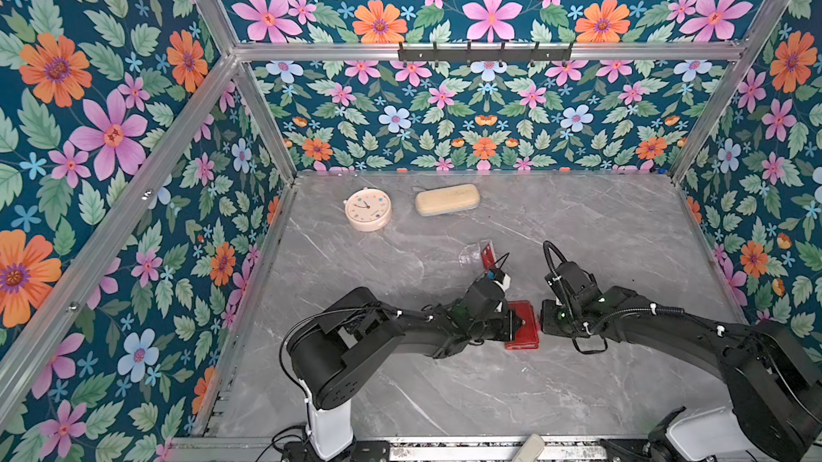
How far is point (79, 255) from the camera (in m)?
0.589
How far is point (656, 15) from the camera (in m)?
0.899
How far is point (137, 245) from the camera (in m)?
0.717
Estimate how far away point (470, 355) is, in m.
0.886
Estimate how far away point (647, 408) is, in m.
0.819
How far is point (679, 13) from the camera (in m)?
0.894
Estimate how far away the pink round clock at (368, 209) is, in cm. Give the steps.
Real size ≈ 13.8 cm
Edge pixels: (343, 209), (392, 209)
Size in the image = 392 - 343 = 49 px
Focal length ≈ 410 px
Depth = focal length · real size / size in the image = 410 · 13.8 / 49 = 115.5 cm
